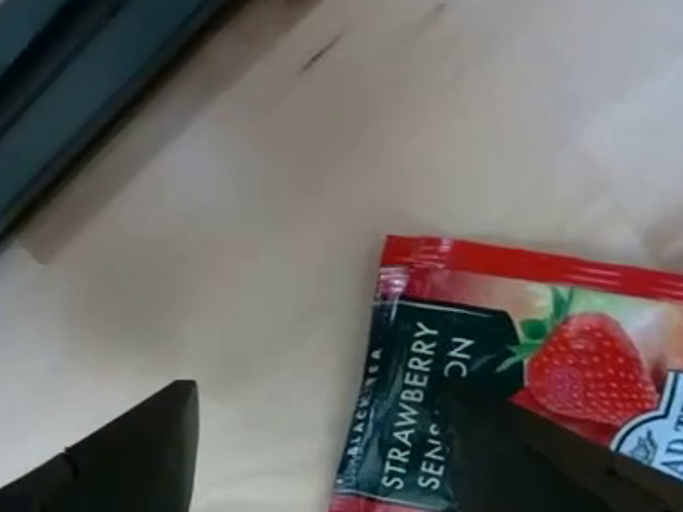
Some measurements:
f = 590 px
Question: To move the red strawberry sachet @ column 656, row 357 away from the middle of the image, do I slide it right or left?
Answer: right

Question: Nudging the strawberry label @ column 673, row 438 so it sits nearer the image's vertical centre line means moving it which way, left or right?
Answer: left

